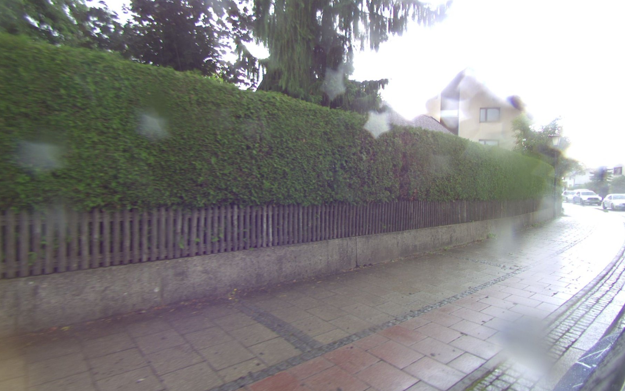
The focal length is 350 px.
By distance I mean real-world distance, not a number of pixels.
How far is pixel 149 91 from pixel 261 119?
138 cm

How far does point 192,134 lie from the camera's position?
152 inches

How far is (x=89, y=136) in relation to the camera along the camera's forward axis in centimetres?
323

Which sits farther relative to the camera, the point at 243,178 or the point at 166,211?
the point at 243,178

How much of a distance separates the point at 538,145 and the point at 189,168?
1990 centimetres

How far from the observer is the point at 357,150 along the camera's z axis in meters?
5.71

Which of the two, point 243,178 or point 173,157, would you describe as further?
point 243,178

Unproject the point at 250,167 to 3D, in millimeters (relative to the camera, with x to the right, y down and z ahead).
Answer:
(-794, -342, 4374)

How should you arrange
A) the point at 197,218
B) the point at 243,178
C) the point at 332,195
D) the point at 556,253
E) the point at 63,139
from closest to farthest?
the point at 63,139
the point at 197,218
the point at 243,178
the point at 332,195
the point at 556,253

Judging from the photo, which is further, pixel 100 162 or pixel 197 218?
pixel 197 218

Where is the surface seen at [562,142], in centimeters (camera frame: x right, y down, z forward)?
(1286, -263, 1785)

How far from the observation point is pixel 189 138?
385cm

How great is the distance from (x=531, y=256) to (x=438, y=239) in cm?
181

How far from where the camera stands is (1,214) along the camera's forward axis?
3.05 metres

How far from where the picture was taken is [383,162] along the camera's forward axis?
20.3 ft

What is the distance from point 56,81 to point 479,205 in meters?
9.46

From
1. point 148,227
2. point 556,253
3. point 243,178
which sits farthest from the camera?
point 556,253

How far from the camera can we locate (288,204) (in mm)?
5051

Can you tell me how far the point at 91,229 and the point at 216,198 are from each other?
4.32ft

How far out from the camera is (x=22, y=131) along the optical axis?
2.94 meters

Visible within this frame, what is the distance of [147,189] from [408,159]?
485cm

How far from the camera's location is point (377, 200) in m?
6.18

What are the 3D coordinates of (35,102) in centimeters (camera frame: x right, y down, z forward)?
(-241, -78, 297)
